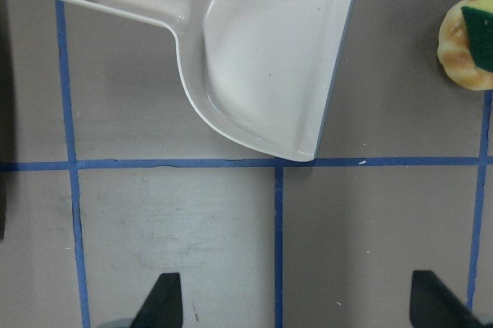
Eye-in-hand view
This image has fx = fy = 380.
- the dustpan handle at pixel 141,3 left or right of hand: left
